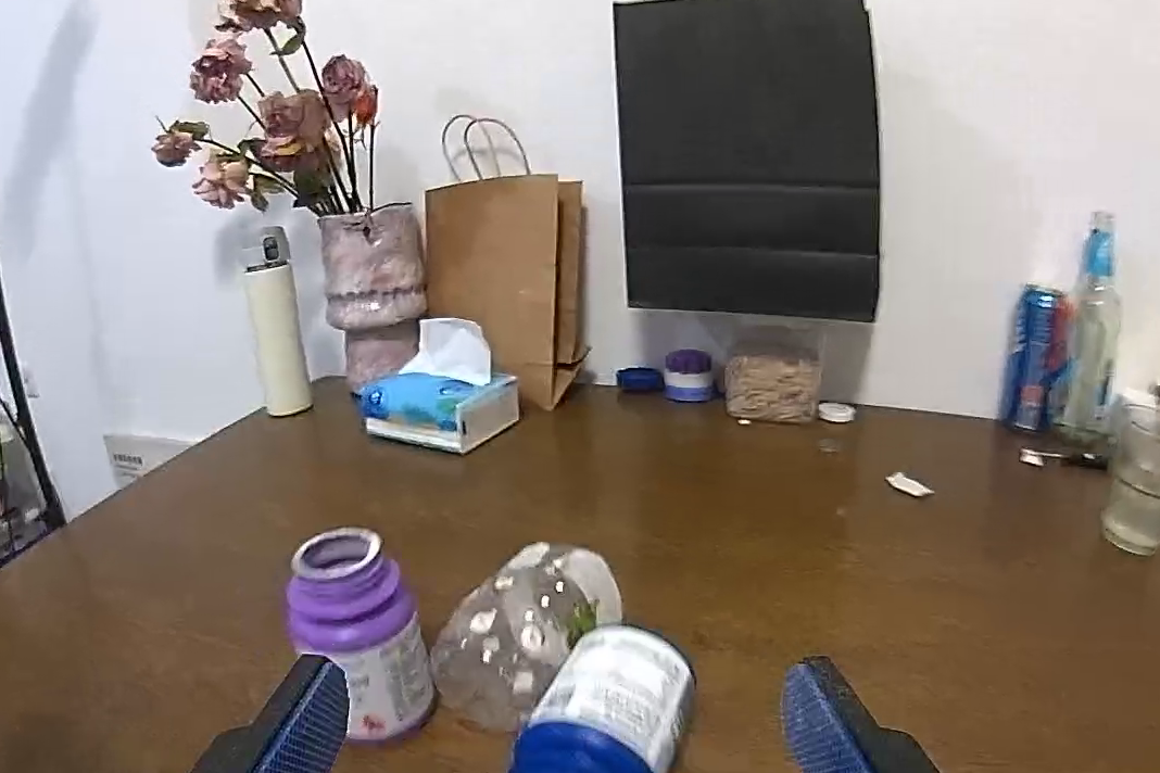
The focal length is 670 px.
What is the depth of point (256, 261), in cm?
71.8
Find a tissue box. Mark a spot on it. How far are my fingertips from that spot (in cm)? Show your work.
Where the fingertips would meet: pixel (569, 663), depth ≈ 12.9 cm
Tissue box: pixel (457, 426), depth ≈ 63.1 cm
Forward = object depth - fingertip depth = 63.1 - 12.9 = 50.2 cm
Right of the fingertips ≈ -10.2 cm
Down from the fingertips ≈ -8.7 cm
Total distance = √(forward² + right² + down²) = √(50.2² + (-10.2)² + (-8.7)²) = 52.0 cm
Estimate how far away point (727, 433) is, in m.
0.665
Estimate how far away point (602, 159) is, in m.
0.714
